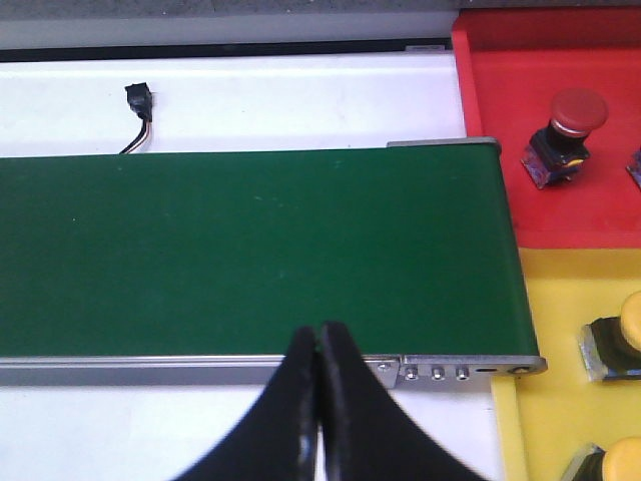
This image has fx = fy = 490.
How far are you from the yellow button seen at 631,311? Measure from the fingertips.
23.4 cm.
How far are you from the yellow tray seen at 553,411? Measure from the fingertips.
26.7 cm.
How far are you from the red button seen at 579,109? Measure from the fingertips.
31.1 cm.
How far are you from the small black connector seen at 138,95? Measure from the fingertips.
42.0 cm.
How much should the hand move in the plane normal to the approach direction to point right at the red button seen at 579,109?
17.6 cm to the right, 2.7 cm up.
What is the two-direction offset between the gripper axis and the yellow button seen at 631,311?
17.0 cm to the right, 6.8 cm down.
